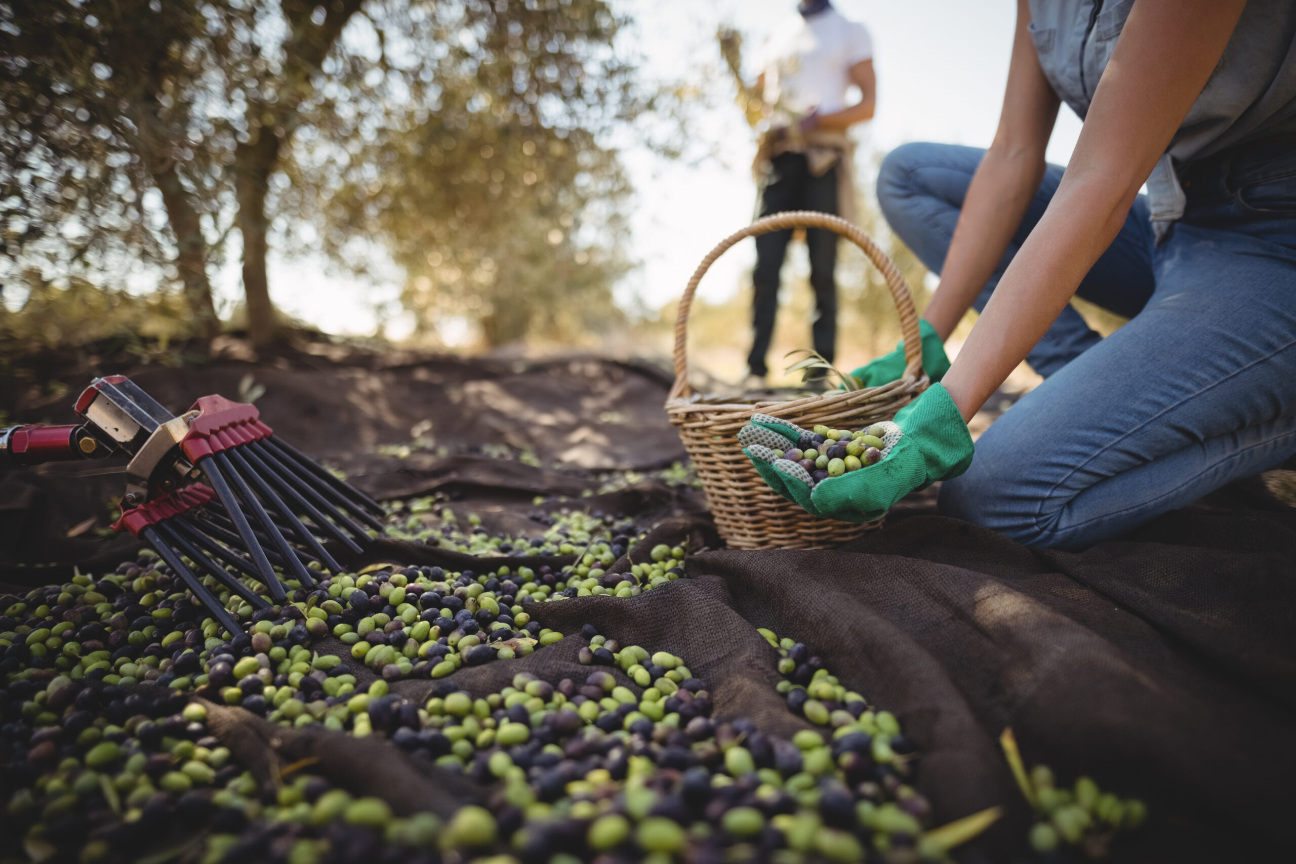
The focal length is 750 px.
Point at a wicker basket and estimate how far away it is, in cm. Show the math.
Position in the image: (829, 408)
Endpoints: (734, 548), (850, 224)
Apparent span = √((850 - 734)² + (548 - 224)²) = 344 px
Physical span ≈ 40.5 cm
Distance from the camera = focal length · physical span / apparent span = 750 · 40.5 / 344 = 88.3 cm
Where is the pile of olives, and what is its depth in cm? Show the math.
Position in the image: (836, 451)
Endpoints: (778, 457), (884, 443)
Apparent span = √((884 - 778)² + (457 - 443)²) = 107 px
Physical span ≈ 10.8 cm
Distance from the camera = focal length · physical span / apparent span = 750 · 10.8 / 107 = 75.7 cm
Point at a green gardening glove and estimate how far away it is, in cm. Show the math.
Position in the image: (876, 483)
Endpoints: (762, 476), (970, 445)
Apparent span = √((970 - 762)² + (476 - 445)²) = 210 px
Physical span ≈ 21.0 cm
Distance from the camera = focal length · physical span / apparent span = 750 · 21.0 / 210 = 75.0 cm
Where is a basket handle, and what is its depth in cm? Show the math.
Position in the image: (804, 223)
Endpoints: (679, 301), (902, 277)
Apparent span = √((902 - 679)² + (301 - 277)²) = 224 px
Physical span ≈ 27.3 cm
Distance from the camera = focal length · physical span / apparent span = 750 · 27.3 / 224 = 91.4 cm
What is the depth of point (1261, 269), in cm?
84.4
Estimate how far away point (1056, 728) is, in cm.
56.5
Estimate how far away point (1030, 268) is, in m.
0.770
